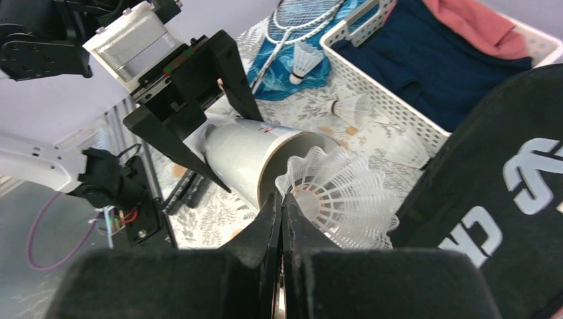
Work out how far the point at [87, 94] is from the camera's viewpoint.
701 mm
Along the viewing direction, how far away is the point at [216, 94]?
306 mm
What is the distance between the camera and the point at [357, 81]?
504 mm
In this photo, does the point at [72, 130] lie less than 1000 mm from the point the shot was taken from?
yes
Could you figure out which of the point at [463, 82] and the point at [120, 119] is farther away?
the point at [120, 119]
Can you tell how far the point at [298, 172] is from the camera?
154 mm
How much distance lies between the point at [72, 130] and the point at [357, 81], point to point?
737 mm
